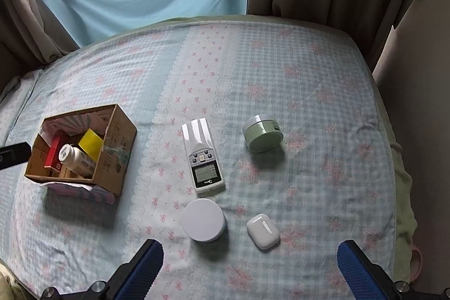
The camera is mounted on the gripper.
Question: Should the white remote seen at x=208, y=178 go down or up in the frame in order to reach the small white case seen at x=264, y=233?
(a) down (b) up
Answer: (a) down

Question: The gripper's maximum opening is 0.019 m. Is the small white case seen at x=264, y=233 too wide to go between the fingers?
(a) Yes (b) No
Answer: (a) Yes

